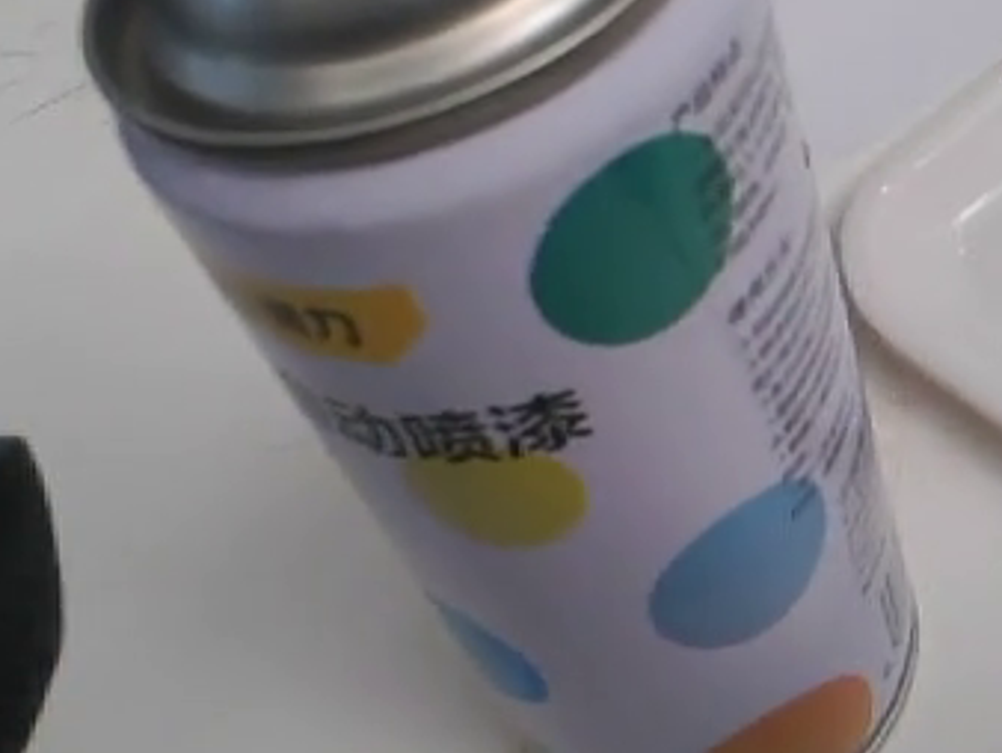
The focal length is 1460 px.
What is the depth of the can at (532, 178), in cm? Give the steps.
True size ≈ 5.5 cm
Edges: (204, 261), (796, 113)
Size in the image = √((796 - 204)² + (261 - 113)²) = 610 px
Distance from the camera = focal length · true size / size in the image = 1460 · 5.5 / 610 = 13.2 cm
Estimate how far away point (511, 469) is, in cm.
13.6
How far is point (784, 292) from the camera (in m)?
0.141
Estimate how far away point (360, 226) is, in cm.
11.4
